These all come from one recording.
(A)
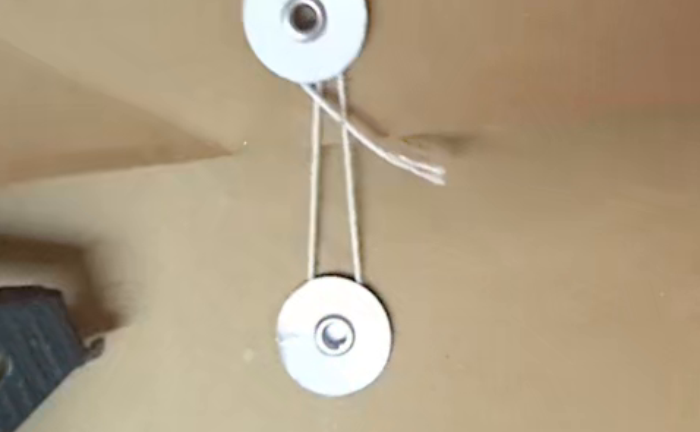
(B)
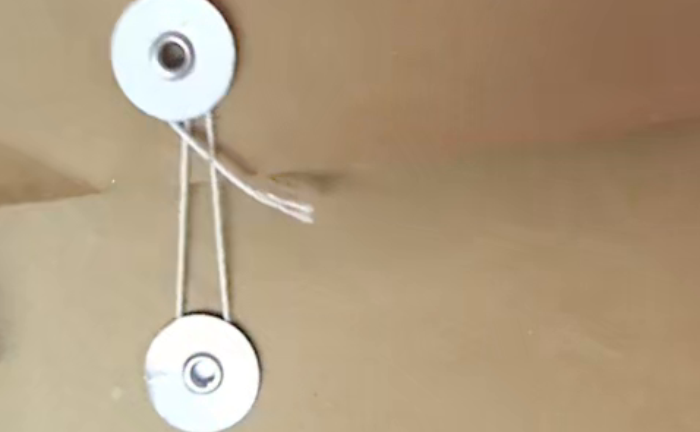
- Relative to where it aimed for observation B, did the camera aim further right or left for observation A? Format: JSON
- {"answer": "left"}
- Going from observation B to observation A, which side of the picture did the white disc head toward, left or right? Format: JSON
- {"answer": "right"}
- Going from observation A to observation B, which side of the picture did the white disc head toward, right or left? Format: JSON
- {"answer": "left"}
